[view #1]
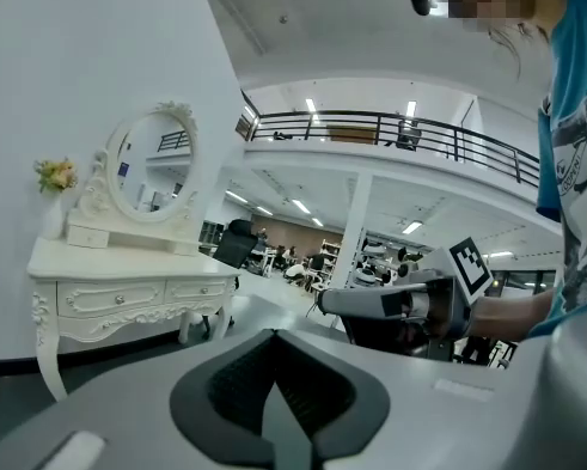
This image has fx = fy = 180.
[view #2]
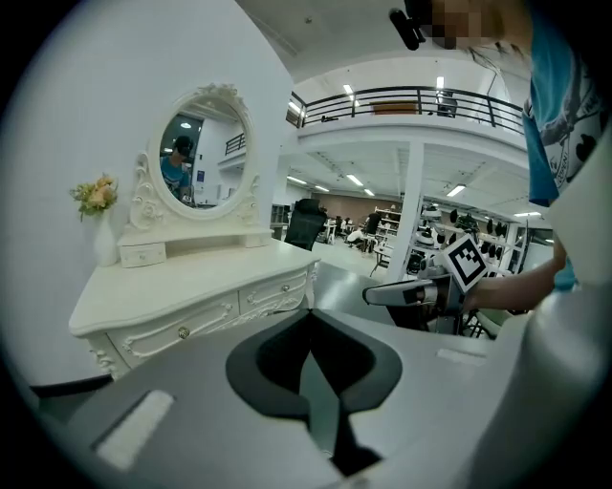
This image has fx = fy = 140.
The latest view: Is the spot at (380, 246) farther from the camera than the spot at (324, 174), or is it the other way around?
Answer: The spot at (324, 174).
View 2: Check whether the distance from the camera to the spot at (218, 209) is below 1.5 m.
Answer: Yes.
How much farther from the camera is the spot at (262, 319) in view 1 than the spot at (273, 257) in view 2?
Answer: 1.52 m.
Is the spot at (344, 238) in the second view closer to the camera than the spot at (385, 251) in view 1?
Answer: No.
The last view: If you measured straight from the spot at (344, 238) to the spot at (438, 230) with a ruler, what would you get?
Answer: 3.69 m.
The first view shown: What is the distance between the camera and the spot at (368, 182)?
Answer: 2.60 m.
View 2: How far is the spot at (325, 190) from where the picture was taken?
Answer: 4.99 m.
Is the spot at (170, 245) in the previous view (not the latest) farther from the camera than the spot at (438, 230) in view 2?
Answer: No.
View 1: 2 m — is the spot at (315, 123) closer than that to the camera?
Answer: No.
